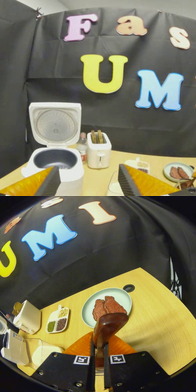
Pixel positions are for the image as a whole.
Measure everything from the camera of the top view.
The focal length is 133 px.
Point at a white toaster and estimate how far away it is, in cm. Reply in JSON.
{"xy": [99, 153], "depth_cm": 72.9}
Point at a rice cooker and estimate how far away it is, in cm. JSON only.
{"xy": [70, 179], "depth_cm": 41.0}
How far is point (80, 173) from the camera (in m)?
0.437
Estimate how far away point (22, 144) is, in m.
1.102
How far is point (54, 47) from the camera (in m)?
1.067
